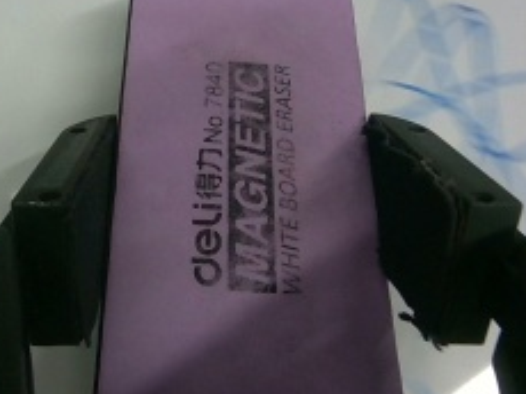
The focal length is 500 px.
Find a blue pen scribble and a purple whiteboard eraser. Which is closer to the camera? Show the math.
Blue pen scribble: pixel (435, 40), depth ~ 14.8 cm
Purple whiteboard eraser: pixel (250, 324), depth ~ 7.6 cm
Depths: 7.6 < 14.8
Answer: purple whiteboard eraser
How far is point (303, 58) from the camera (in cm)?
9.6
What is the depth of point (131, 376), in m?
0.072
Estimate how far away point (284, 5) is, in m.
0.100
